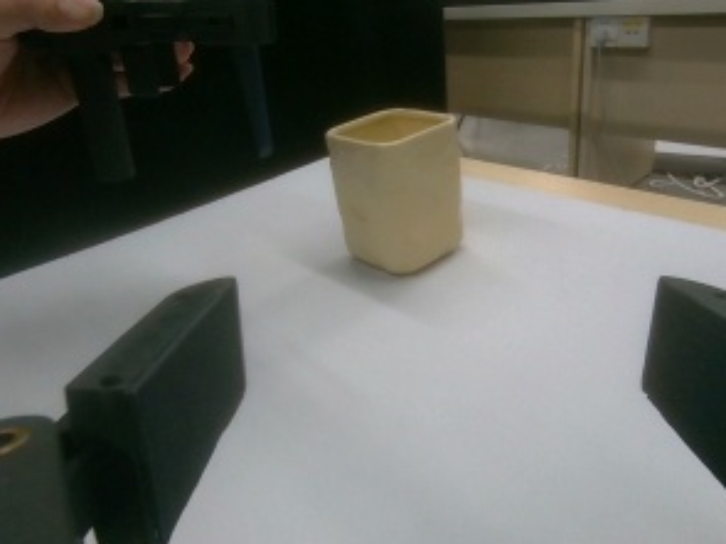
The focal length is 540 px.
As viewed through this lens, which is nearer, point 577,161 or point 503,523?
point 503,523

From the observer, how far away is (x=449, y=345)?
34.1cm

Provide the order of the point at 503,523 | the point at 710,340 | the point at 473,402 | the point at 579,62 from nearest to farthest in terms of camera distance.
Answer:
the point at 710,340
the point at 503,523
the point at 473,402
the point at 579,62

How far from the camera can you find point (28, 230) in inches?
40.57

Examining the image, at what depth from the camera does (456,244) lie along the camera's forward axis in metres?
0.437

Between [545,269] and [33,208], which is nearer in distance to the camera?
[545,269]

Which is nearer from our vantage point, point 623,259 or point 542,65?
point 623,259

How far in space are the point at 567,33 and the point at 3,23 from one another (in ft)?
5.543

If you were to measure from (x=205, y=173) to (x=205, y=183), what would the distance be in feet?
0.071

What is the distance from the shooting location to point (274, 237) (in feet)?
1.711

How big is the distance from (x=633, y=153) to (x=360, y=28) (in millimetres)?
1247

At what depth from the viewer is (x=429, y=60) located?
1459mm

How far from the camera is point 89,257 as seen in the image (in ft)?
1.781

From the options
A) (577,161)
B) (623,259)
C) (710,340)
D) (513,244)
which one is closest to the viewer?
(710,340)

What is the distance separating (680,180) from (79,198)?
2.138 m

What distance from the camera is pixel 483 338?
34.2cm

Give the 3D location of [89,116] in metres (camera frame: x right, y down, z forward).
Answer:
(-0.168, -0.096, 0.338)

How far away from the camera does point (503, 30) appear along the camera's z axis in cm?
176.8

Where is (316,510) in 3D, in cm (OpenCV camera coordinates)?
(-2.1, 11.2, 25.2)

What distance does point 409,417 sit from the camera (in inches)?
11.55

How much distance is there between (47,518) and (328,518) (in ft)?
0.703

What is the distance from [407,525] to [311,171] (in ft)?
1.684

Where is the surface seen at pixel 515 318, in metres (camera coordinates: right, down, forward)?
(0.103, 0.032, 0.356)
